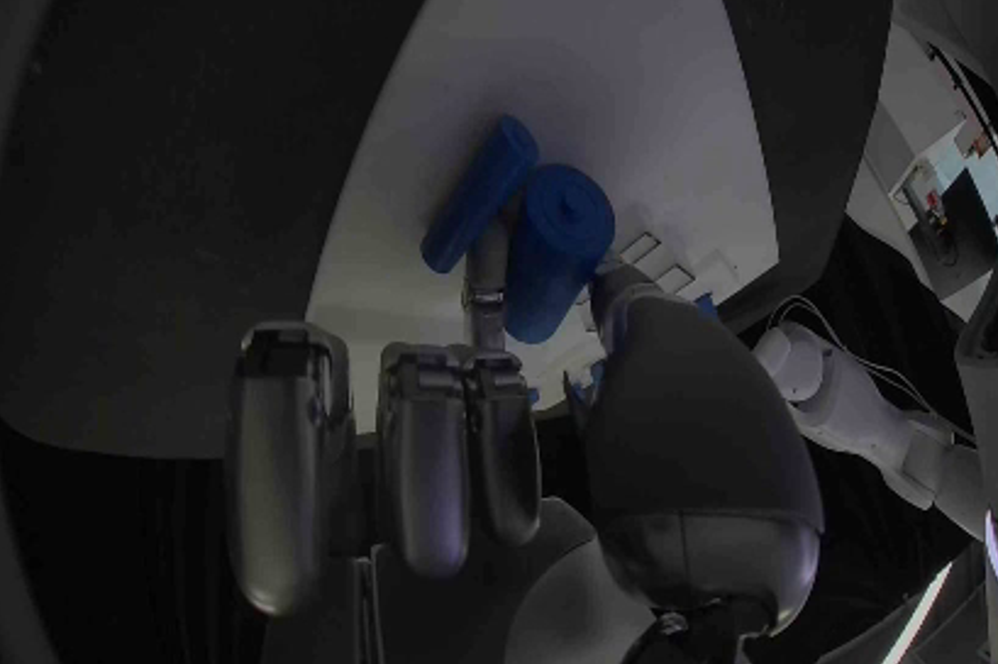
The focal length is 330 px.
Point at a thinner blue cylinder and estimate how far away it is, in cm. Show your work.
Pixel: (477, 198)
Edge pixels: (428, 265), (526, 127)
Apparent size = sqrt((526 - 428)^2 + (265 - 127)^2) = 169 px
Actual size ≈ 5.0 cm
Distance = focal length * actual size / apparent size = 330 * 5.0 / 169 = 9.8 cm
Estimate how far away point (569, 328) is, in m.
0.249
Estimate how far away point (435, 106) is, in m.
0.081
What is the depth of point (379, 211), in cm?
10.2
